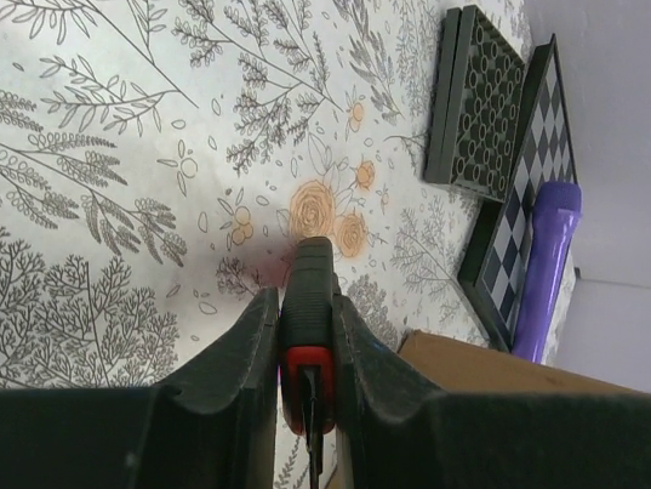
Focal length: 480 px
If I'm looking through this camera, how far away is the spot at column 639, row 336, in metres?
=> Depth: 0.851m.
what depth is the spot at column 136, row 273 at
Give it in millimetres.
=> Its depth is about 181mm.
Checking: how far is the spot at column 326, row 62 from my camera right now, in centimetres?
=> That's 25.5cm.
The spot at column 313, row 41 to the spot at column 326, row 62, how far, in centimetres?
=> I get 1.4cm.
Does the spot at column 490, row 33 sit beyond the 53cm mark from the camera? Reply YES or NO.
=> NO
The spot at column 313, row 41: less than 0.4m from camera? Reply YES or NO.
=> YES
